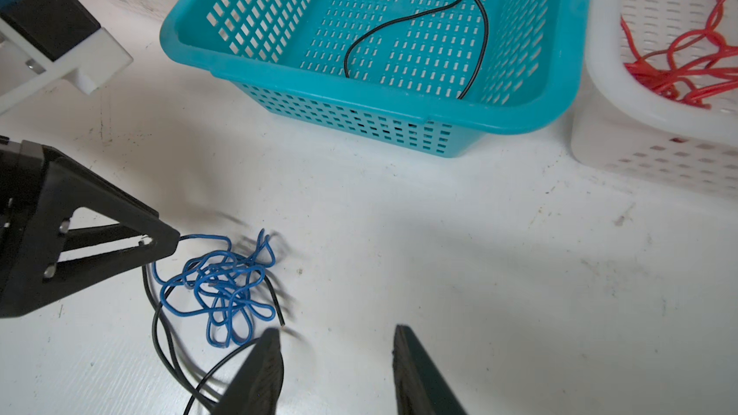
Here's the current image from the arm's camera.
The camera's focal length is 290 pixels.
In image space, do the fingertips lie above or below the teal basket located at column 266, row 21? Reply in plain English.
The fingertips appear below the teal basket located at column 266, row 21 in the photo.
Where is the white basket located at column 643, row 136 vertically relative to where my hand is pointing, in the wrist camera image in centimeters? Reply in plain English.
It's 3.5 cm up.
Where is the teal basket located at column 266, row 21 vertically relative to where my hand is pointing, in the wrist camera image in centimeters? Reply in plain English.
It's 8.8 cm up.
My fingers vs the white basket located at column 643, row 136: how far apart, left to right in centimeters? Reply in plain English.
Best guess: 17.0 cm right.
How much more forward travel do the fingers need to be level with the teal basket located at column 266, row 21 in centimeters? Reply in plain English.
Still 25.5 cm.
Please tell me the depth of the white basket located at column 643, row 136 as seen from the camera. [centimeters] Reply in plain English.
16.1 cm.
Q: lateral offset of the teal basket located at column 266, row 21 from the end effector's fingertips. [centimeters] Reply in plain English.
Probably 6.7 cm left.
